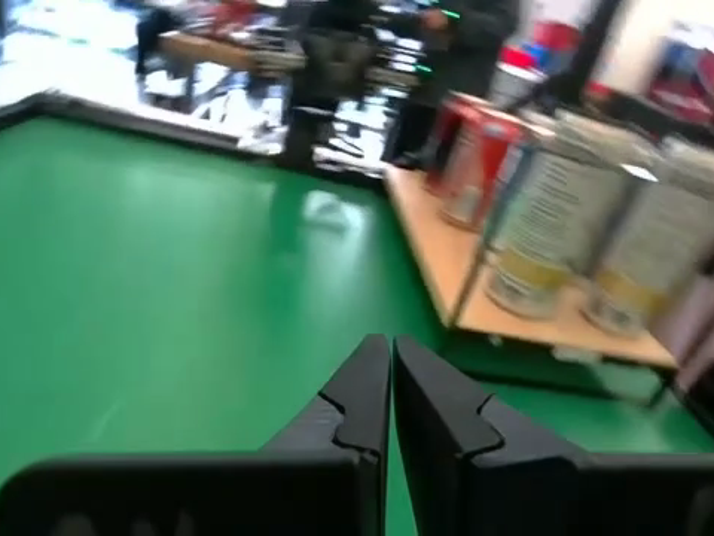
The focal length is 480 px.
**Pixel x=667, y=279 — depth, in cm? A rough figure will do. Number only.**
38

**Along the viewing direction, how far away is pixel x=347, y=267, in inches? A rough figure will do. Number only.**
19

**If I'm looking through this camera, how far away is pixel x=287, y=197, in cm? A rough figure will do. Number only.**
58

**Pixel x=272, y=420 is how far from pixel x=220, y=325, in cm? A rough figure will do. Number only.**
9

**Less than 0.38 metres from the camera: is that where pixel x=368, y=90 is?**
No.

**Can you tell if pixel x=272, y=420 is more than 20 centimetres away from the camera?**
Yes.

